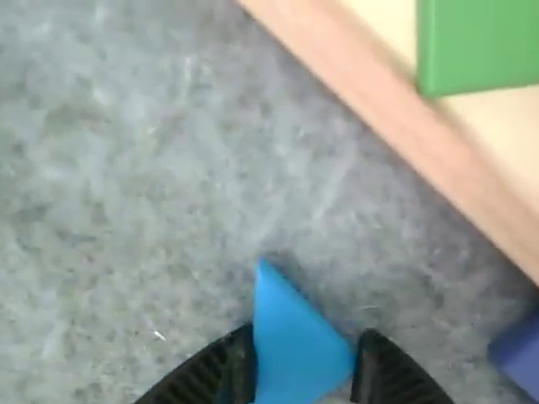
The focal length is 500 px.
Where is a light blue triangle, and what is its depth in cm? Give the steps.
Location: (291, 354)
Opposite edges: (255, 349), (353, 353)
Apparent size = sqrt((353 - 255)^2 + (353 - 349)^2) = 98 px
Physical size ≈ 2.4 cm
Distance = focal length * physical size / apparent size = 500 * 2.4 / 98 = 12.2 cm
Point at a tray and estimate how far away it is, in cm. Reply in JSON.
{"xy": [463, 166], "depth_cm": 9.9}
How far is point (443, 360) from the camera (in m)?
0.126
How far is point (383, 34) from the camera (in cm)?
9.1
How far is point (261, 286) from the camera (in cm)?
11.1
